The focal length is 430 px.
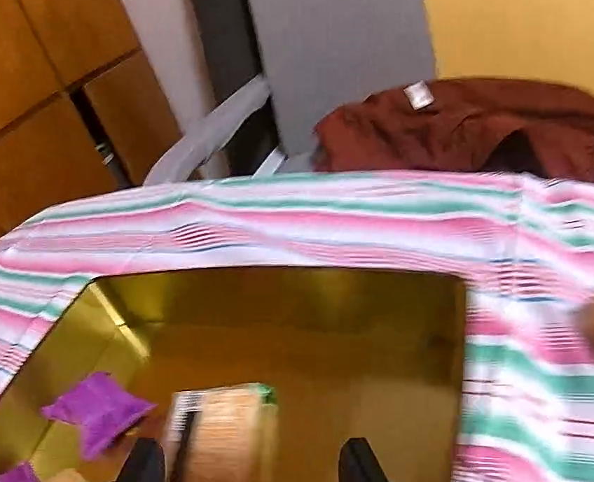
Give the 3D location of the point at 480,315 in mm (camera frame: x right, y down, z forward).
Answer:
(111, 40, 238)

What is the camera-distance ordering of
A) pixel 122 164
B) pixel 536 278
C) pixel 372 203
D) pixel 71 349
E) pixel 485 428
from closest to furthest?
pixel 485 428 < pixel 536 278 < pixel 71 349 < pixel 372 203 < pixel 122 164

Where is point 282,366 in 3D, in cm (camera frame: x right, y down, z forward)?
(-0.8, 7.6, 25.1)

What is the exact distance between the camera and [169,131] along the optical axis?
136.8cm

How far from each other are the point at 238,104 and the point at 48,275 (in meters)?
0.54

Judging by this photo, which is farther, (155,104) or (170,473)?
(155,104)

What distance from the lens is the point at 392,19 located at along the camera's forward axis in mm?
772

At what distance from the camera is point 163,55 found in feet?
4.21

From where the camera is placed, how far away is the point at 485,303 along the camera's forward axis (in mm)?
246

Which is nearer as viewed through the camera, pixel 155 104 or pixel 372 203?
pixel 372 203

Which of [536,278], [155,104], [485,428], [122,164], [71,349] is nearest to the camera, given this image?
[485,428]

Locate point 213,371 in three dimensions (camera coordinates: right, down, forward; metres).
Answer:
(-0.053, 0.083, 0.262)

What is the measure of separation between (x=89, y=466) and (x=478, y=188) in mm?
367

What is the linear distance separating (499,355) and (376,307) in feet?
0.25

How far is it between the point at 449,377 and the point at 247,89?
32.64 inches

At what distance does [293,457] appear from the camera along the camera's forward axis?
200mm

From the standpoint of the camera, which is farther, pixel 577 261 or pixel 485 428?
pixel 577 261

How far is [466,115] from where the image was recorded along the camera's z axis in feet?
2.26

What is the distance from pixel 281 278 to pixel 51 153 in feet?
3.10

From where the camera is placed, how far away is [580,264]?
0.833ft

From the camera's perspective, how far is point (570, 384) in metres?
0.19

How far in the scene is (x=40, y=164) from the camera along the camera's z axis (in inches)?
35.72

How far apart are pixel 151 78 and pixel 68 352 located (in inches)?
48.49
